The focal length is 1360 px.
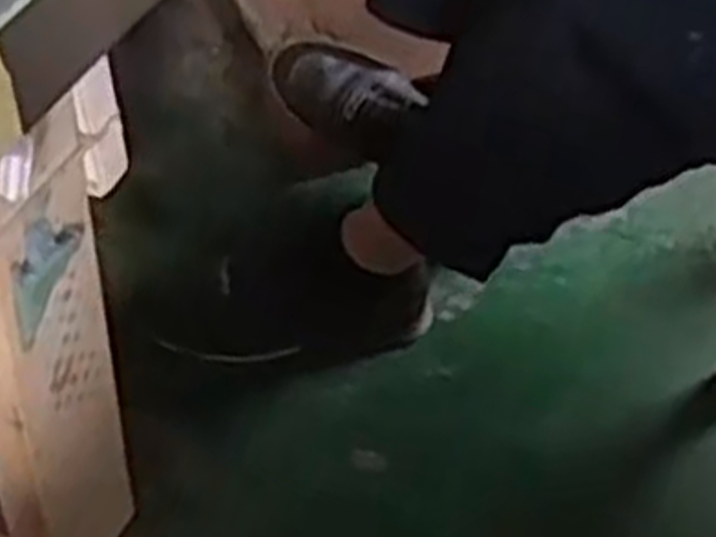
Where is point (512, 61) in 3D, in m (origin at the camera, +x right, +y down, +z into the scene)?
(0.104, -0.140, 0.923)

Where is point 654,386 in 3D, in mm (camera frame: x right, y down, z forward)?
(278, 109, 1316)

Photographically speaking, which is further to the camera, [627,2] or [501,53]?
[501,53]

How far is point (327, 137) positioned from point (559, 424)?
0.359m

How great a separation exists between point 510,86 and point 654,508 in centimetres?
43.6

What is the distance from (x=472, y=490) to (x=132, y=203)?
407 mm

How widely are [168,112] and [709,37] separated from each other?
70.2 cm

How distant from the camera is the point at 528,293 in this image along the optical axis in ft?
4.346

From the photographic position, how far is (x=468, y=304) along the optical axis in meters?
1.330

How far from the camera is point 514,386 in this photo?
1260 millimetres

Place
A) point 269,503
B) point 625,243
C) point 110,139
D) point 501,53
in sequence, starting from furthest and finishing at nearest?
point 625,243
point 269,503
point 501,53
point 110,139

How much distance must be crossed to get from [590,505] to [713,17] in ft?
1.543

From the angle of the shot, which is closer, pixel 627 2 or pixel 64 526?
pixel 627 2

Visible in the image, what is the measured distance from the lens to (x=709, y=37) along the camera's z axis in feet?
2.856

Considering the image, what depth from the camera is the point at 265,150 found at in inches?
56.02

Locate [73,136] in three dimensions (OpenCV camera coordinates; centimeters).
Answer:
(-17.2, -8.0, 81.2)

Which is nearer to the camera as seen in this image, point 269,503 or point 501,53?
point 501,53

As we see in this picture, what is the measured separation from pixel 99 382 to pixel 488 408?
1.307ft

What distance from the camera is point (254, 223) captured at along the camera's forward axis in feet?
4.190

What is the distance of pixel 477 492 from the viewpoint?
1.177 metres

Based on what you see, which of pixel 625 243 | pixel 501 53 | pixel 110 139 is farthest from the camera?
pixel 625 243

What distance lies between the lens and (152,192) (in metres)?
1.279

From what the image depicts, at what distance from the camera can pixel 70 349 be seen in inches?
35.63
